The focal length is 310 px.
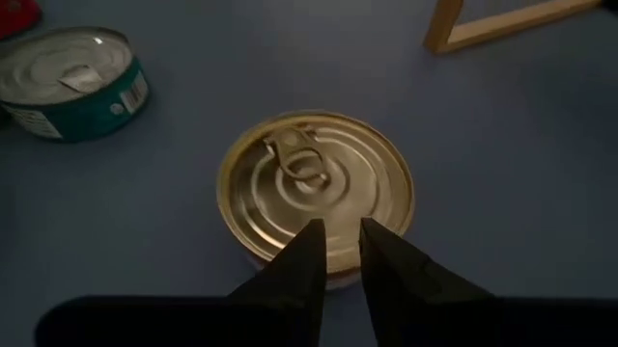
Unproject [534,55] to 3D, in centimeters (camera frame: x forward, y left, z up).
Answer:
(29.2, -20.8, 11.2)

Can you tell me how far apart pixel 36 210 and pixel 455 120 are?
272 millimetres

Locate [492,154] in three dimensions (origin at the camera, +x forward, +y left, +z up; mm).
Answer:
(214, -124, 14)

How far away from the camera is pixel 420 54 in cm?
28.3

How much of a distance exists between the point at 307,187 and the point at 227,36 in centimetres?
21.7

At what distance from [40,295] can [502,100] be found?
0.320 meters

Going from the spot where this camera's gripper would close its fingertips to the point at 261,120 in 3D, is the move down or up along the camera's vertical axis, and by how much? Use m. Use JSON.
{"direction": "up", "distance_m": 0.058}

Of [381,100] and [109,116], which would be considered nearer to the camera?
[109,116]

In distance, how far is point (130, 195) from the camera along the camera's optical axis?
18.1cm

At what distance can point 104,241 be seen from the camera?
0.164m

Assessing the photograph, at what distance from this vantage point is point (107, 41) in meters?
0.215

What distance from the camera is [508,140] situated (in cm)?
22.3

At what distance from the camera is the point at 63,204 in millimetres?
175

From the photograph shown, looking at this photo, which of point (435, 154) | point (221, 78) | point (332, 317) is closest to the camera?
point (332, 317)

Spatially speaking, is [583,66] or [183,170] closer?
[183,170]

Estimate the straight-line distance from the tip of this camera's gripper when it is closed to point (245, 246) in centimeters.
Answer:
3.5

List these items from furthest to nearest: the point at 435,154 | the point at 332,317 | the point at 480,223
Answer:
the point at 435,154, the point at 480,223, the point at 332,317

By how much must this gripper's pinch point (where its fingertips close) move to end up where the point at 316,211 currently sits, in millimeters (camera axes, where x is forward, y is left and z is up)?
(17, 9, 4)

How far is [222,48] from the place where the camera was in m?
0.273

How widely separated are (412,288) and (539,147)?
0.711 ft

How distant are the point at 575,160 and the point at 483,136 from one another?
0.062 metres

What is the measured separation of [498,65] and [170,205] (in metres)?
0.291

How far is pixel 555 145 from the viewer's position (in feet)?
0.731

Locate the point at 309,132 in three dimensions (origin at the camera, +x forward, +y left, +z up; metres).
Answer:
(0.144, 0.001, 0.020)

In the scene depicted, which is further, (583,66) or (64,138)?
(583,66)

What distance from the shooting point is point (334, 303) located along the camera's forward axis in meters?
0.151

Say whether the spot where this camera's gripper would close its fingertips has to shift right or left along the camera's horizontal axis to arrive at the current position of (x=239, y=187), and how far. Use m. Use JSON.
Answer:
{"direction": "left", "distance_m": 0.040}
